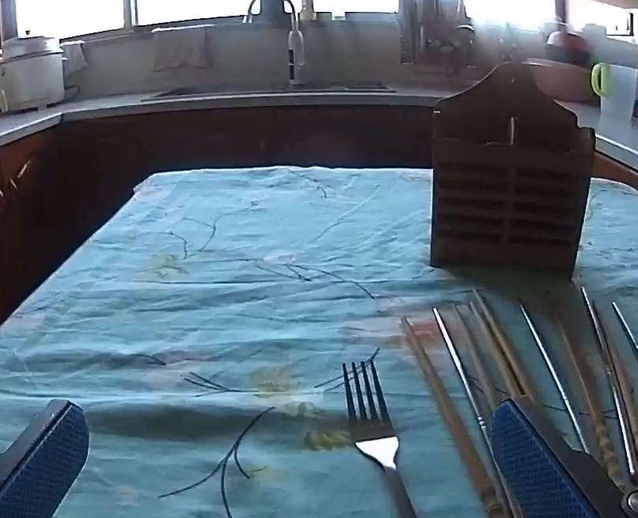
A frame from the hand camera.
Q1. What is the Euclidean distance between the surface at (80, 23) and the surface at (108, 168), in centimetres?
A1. Estimated: 102.3 centimetres.

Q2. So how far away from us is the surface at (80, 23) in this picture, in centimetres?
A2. About 189.3 centimetres from the camera.

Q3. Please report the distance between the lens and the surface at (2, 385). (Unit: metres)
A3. 0.264 metres, roughly.

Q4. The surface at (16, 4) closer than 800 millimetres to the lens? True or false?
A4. False.

